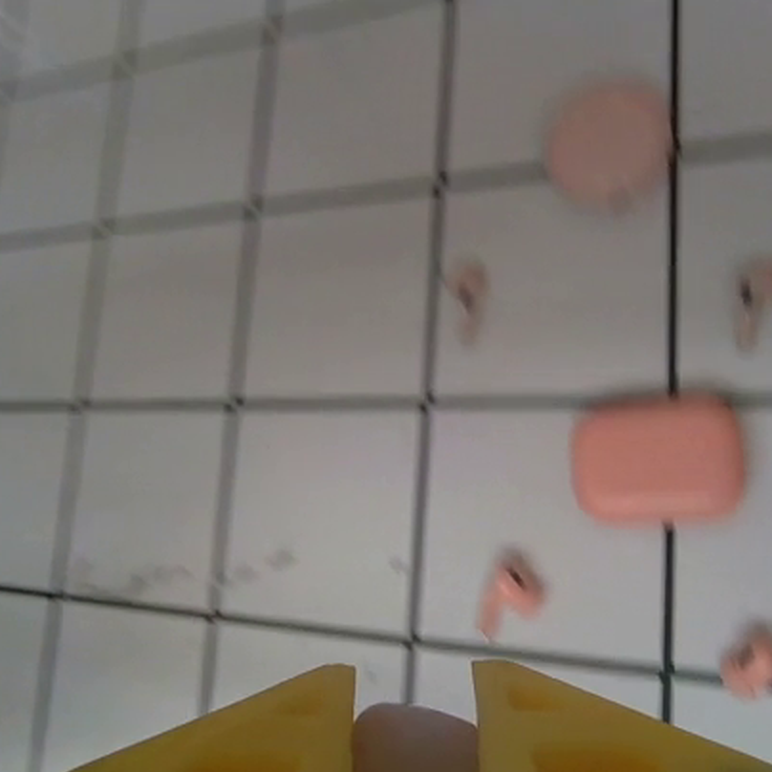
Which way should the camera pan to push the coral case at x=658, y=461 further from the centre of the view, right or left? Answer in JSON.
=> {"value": "left"}
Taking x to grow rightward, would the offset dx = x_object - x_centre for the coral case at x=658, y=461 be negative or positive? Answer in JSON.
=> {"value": "positive"}
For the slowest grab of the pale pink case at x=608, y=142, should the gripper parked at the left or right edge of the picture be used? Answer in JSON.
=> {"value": "left"}
